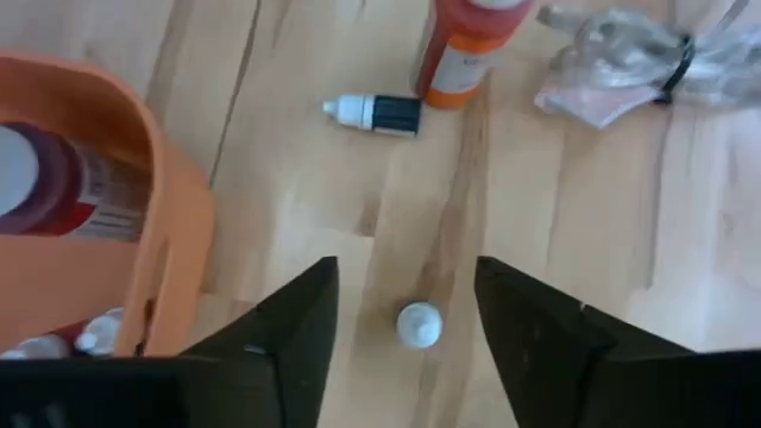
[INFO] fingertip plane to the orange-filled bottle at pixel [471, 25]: 4.9 centimetres
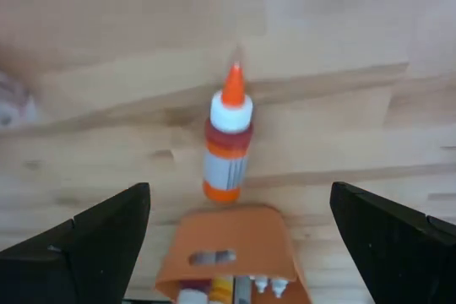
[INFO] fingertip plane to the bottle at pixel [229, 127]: 7.9 centimetres
